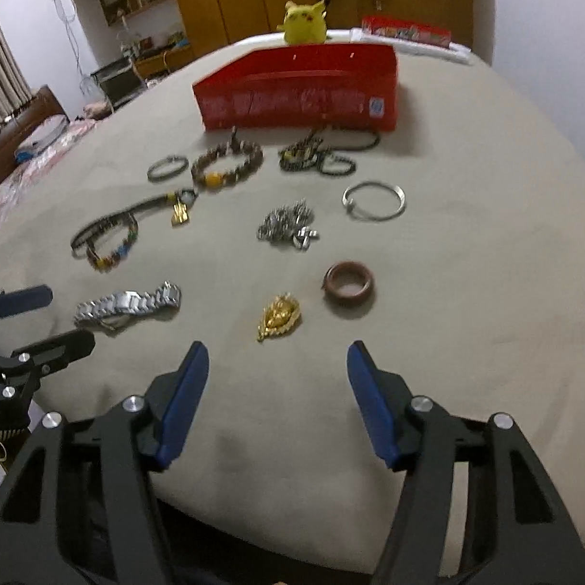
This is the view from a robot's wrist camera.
To have a horizontal scan of the image reach the gold pendant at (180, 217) only after the yellow plush toy, should it begin at the right or left edge?
=> right
False or true: from the camera, it is false that the yellow plush toy is left of the gold pendant?
=> true
Suppose you skip the yellow plush toy except when it is farther from the camera than the gold pendant. Do you skip the yellow plush toy?
=> no
Does the gold pendant fail to be farther from the lens than the yellow plush toy?
=> yes
